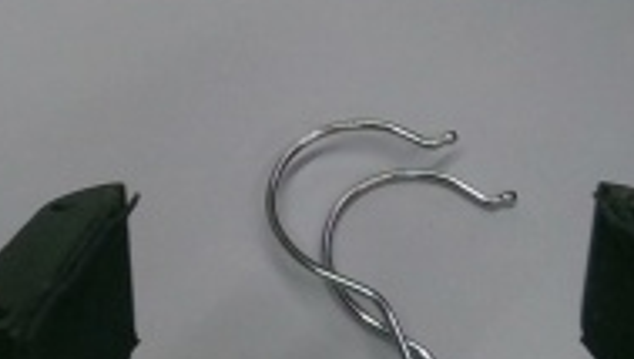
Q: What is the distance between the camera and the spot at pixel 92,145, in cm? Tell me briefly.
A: The distance between the lens and the spot at pixel 92,145 is 18.8 cm.
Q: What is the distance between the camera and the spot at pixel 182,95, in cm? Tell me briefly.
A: The distance between the lens and the spot at pixel 182,95 is 20.0 cm.
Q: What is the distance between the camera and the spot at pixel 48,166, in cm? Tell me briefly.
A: The distance between the lens and the spot at pixel 48,166 is 18.4 cm.
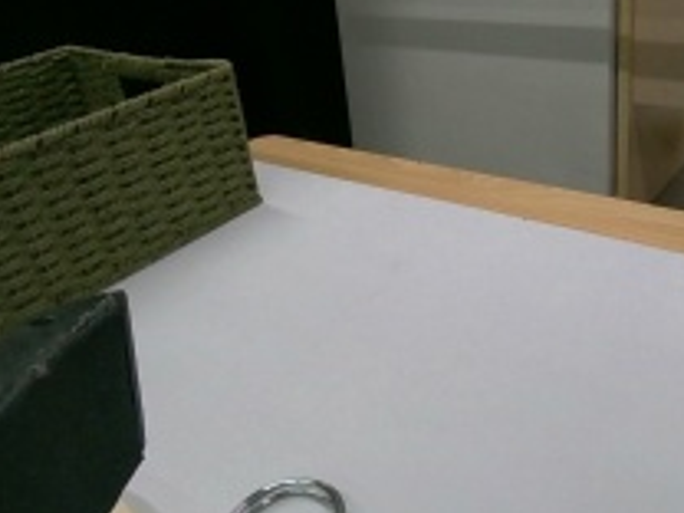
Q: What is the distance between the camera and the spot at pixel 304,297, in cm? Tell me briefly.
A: The distance between the lens and the spot at pixel 304,297 is 47.9 cm.
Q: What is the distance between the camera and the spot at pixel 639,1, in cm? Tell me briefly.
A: The distance between the lens and the spot at pixel 639,1 is 137.9 cm.
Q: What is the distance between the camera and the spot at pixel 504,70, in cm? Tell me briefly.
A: The distance between the lens and the spot at pixel 504,70 is 159.0 cm.
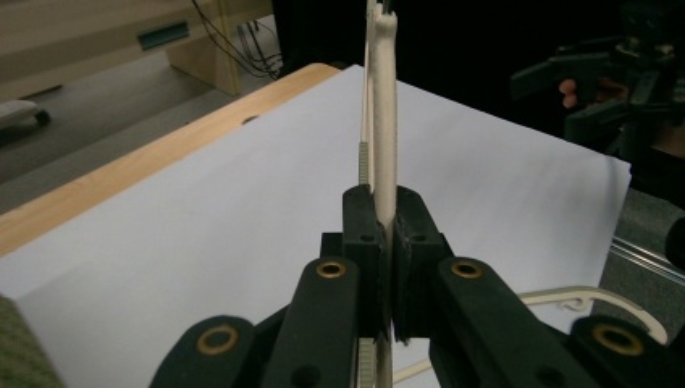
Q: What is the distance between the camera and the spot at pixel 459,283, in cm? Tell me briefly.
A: The distance between the lens and the spot at pixel 459,283 is 6.8 cm.
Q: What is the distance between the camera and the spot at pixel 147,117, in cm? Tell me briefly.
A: The distance between the lens and the spot at pixel 147,117 is 160.4 cm.
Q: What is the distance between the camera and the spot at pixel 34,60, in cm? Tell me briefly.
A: The distance between the lens and the spot at pixel 34,60 is 111.4 cm.
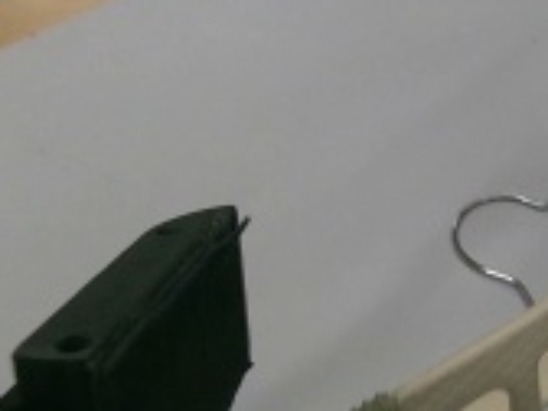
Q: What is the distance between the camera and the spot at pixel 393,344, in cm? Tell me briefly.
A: The distance between the lens and the spot at pixel 393,344 is 26.5 cm.
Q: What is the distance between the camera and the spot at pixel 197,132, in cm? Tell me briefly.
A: The distance between the lens and the spot at pixel 197,132 is 36.6 cm.
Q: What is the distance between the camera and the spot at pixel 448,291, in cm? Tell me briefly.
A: The distance between the lens and the spot at pixel 448,291 is 27.7 cm.
